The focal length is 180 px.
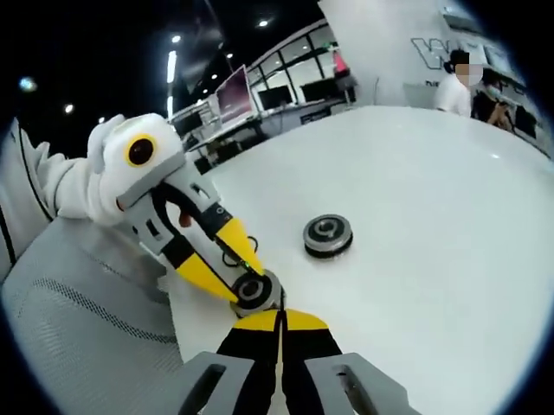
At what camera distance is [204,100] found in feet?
12.630

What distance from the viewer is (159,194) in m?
0.137

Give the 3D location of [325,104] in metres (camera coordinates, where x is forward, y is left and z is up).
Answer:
(1.875, -0.574, 1.432)

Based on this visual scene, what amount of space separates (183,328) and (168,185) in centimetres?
13.1

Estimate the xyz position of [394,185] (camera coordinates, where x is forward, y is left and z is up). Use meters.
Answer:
(0.194, -0.144, 0.044)

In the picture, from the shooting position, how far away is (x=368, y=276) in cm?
12.1

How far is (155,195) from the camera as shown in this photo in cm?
13.0

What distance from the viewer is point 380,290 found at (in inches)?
4.24

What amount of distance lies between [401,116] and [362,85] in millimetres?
1774

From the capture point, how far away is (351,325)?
0.097m

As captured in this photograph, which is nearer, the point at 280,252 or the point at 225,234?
the point at 225,234

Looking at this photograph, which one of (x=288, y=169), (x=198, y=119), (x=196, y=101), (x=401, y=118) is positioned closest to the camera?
(x=288, y=169)

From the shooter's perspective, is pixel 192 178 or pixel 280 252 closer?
pixel 192 178

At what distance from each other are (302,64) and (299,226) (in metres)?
4.018

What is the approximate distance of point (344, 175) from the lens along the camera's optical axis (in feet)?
0.823

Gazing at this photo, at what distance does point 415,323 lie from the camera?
7.7 cm

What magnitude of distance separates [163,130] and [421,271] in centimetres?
22.2
